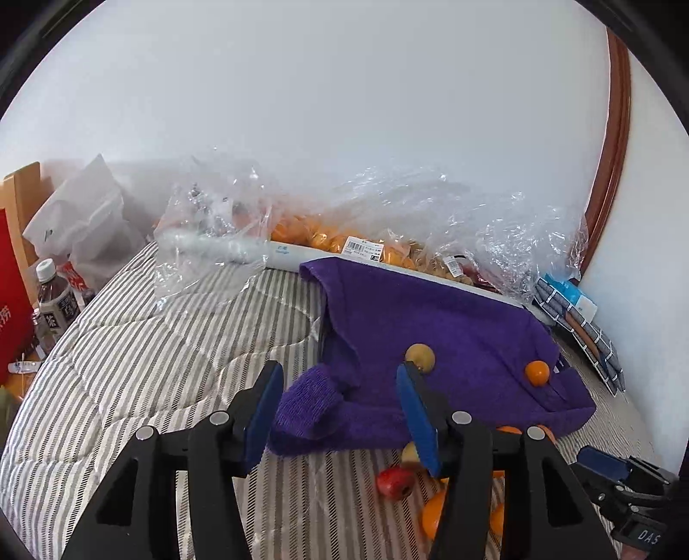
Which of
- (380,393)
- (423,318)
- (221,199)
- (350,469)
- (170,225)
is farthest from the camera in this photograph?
(423,318)

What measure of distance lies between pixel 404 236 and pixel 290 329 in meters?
0.27

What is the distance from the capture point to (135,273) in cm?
24.9

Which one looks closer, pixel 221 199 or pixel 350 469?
pixel 350 469

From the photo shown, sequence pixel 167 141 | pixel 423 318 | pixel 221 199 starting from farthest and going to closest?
1. pixel 167 141
2. pixel 423 318
3. pixel 221 199

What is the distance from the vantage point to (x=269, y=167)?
394mm

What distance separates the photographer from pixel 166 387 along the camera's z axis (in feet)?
0.51

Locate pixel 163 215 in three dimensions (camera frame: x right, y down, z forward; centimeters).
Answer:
(-19.1, -8.9, 22.8)

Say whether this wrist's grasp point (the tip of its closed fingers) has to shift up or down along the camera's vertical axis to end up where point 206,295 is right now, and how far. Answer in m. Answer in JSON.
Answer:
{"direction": "up", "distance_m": 0.038}

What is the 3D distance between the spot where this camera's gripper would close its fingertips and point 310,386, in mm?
33

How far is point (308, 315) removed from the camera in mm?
275

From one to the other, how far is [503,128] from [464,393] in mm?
495

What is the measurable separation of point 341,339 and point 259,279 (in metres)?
0.14

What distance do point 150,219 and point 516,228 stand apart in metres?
0.69

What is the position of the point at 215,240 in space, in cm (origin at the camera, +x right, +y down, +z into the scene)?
(-13.5, -6.2, 25.7)

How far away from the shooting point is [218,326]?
224mm

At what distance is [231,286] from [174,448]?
240mm

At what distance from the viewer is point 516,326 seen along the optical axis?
0.33 m

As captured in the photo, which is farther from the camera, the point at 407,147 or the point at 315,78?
the point at 407,147

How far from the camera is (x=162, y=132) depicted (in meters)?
0.33

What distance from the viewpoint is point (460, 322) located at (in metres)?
0.32

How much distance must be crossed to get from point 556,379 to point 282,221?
1.500 ft

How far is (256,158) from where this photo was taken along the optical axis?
15.09 inches

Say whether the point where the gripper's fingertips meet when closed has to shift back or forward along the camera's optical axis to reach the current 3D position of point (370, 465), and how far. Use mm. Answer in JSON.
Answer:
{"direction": "forward", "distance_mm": 21}

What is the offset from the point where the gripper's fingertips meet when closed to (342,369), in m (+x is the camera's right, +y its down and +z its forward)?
(0.002, 0.022, 0.077)

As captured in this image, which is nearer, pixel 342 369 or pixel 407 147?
pixel 342 369

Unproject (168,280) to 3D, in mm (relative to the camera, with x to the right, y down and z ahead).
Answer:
(-161, -17, 210)
